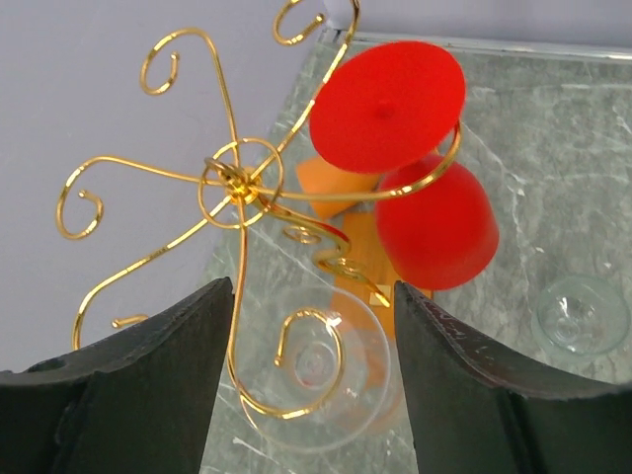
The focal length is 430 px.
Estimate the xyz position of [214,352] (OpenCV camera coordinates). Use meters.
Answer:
(-0.030, 0.034, 0.126)

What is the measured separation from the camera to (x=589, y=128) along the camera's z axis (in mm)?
498

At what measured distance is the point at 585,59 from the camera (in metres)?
0.530

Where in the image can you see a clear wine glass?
(347, 396)

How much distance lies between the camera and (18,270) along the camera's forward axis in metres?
0.431

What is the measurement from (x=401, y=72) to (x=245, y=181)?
102 millimetres

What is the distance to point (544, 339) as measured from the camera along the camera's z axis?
1.442ft

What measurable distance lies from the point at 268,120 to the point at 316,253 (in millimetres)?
245

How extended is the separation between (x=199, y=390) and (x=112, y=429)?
4.6cm

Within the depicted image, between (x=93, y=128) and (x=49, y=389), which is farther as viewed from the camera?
(x=93, y=128)

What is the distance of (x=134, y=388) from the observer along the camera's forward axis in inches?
2.97

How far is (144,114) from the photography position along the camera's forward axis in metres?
0.502

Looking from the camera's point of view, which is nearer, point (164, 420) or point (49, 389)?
point (49, 389)

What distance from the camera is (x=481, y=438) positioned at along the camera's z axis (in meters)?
0.064

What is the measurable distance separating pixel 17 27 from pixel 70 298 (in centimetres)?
27.5

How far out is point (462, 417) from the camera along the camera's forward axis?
7.2cm

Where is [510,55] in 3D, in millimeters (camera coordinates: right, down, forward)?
(266, -248, 574)

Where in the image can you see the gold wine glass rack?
(238, 182)

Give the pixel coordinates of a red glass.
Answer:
(438, 232)

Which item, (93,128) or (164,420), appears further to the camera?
(93,128)
